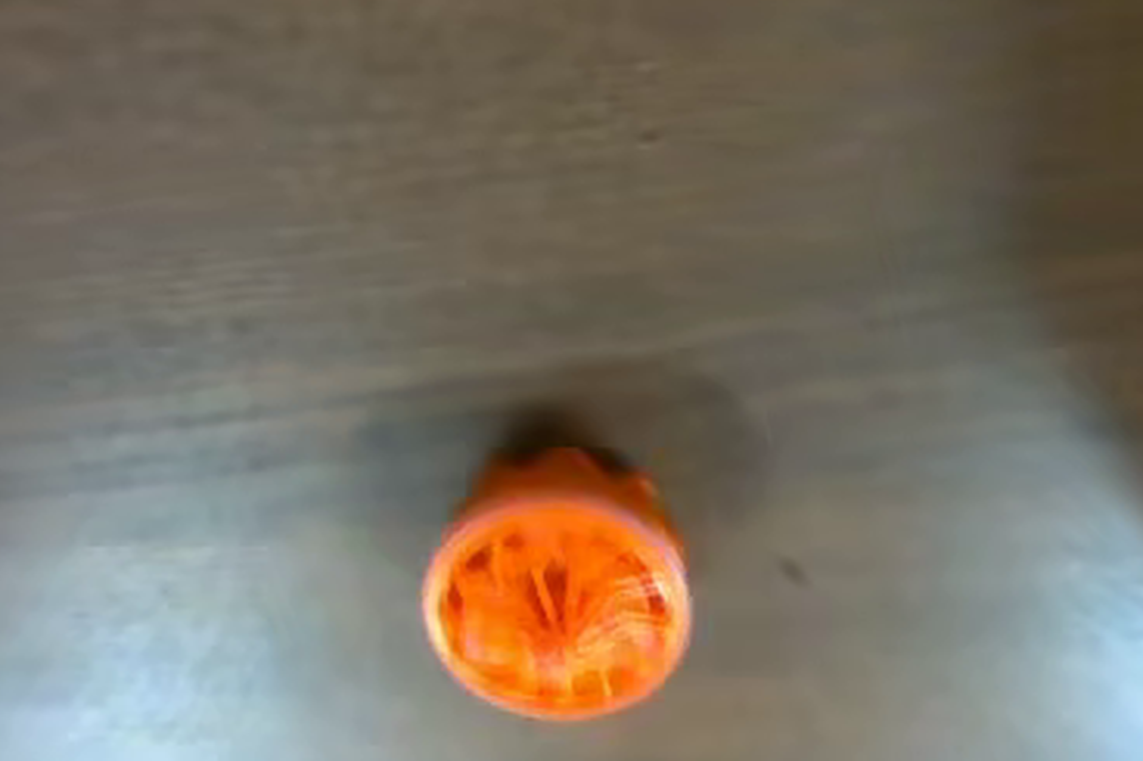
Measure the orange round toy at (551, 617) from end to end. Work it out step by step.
Actual size ≈ 5.5 cm
Opposite edges: (506, 709), (626, 470)
Size in the image = sqrt((626 - 506)^2 + (709 - 470)^2) = 267 px
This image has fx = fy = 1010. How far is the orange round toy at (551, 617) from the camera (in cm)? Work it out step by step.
Distance from the camera = focal length * actual size / size in the image = 1010 * 5.5 / 267 = 20.8 cm
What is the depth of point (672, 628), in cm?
20.0
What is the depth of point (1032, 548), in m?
0.217
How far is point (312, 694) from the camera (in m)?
0.238
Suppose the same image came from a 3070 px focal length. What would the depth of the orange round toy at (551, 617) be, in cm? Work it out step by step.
Distance from the camera = focal length * actual size / size in the image = 3070 * 5.5 / 267 = 63.2 cm
